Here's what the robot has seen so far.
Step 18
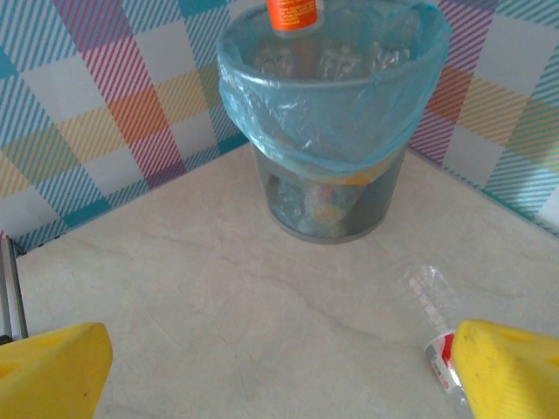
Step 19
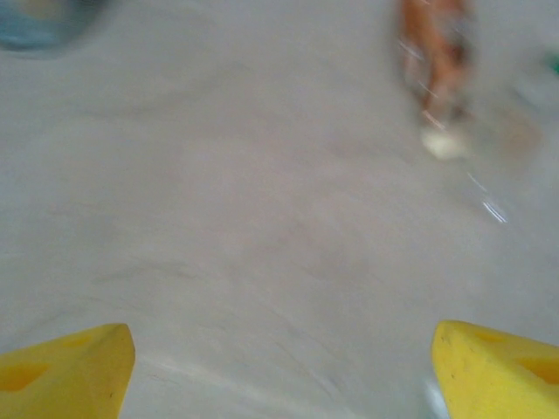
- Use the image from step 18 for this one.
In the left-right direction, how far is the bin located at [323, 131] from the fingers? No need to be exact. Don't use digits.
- right by forty-seven millimetres
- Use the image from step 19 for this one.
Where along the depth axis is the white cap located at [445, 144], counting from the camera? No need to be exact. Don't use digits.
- three hundred six millimetres
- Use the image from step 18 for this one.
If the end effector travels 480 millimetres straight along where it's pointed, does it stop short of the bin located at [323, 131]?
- no
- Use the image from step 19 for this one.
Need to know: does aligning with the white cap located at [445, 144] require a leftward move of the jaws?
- no
